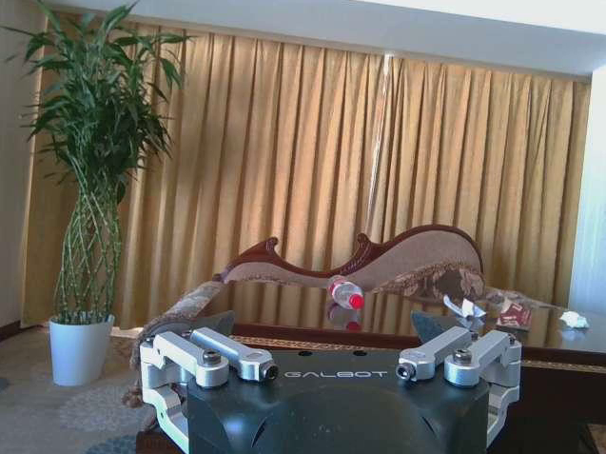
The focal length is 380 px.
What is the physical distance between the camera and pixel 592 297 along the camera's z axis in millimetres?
2398

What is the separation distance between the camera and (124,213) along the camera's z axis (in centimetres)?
278.4

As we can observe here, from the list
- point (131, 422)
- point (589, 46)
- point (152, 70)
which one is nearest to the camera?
point (131, 422)

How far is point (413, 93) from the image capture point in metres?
2.939

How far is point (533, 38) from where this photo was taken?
2266 mm

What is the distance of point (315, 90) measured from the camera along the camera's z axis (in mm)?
2864

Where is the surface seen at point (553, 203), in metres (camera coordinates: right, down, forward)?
(2.020, -0.193, 2.997)

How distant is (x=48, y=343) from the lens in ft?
8.286

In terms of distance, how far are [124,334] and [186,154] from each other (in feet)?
4.700

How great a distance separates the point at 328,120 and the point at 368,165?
46.0cm

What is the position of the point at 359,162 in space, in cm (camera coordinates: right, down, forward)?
(43.0, -49.6, 287.8)

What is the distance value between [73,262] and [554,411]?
7.196 ft

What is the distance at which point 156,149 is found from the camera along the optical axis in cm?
244.3

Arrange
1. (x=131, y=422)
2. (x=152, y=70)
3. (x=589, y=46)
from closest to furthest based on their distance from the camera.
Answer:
(x=131, y=422) < (x=589, y=46) < (x=152, y=70)

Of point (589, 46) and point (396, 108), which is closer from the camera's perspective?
point (589, 46)

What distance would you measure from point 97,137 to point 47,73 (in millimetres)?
1179

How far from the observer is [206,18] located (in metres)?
2.480

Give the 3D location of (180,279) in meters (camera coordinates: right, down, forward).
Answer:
(-0.935, 0.399, 2.857)

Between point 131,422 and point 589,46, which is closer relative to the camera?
point 131,422

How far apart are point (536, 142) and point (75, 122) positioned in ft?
10.693

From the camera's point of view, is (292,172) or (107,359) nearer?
(107,359)

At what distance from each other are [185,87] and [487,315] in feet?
8.566

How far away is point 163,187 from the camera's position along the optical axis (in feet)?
9.198
